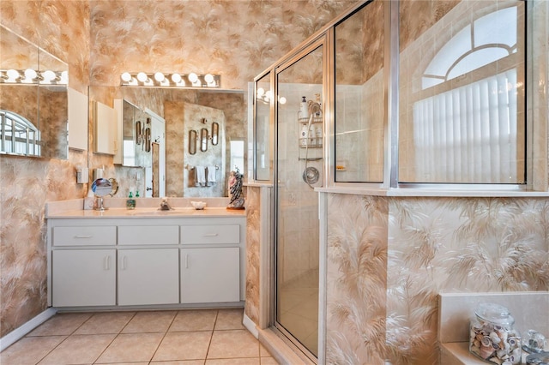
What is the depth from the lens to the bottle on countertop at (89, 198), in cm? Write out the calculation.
Edges: (90, 188), (88, 209)
Physical size parallel to the image plane ≈ 20.1 cm
Apparent size = sqrt((90 - 88)^2 + (209 - 188)^2) = 21 px
Focal length ≈ 290 px
Depth = focal length * physical size / apparent size = 290 * 20.1 / 21 = 277.6 cm
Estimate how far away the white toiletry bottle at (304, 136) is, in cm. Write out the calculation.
Edges: (303, 124), (303, 147)
Physical size parallel to the image plane ≈ 14.8 cm
Apparent size = 147 - 124 = 23 px
Depth = focal length * physical size / apparent size = 290 * 14.8 / 23 = 186.6 cm
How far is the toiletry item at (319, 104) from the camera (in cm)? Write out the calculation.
Edges: (318, 93), (318, 116)
Physical size parallel to the image plane ≈ 13.8 cm
Apparent size = 116 - 93 = 23 px
Depth = focal length * physical size / apparent size = 290 * 13.8 / 23 = 174.0 cm
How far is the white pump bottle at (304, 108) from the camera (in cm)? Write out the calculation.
Edges: (303, 95), (303, 119)
Physical size parallel to the image plane ≈ 15.3 cm
Apparent size = 119 - 95 = 24 px
Depth = focal length * physical size / apparent size = 290 * 15.3 / 24 = 184.9 cm
